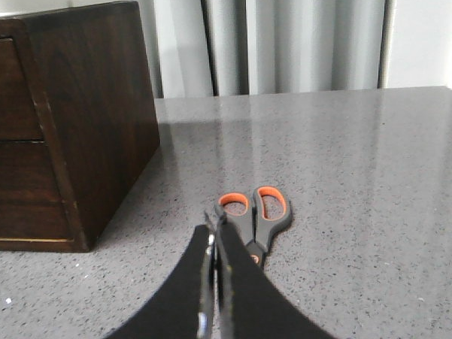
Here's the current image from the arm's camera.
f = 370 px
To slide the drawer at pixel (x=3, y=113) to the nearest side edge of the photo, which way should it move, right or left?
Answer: left
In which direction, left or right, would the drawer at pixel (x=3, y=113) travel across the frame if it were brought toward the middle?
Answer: right
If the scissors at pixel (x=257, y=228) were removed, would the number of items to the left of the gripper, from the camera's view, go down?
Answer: no
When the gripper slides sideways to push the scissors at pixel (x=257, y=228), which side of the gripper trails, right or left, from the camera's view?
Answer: left
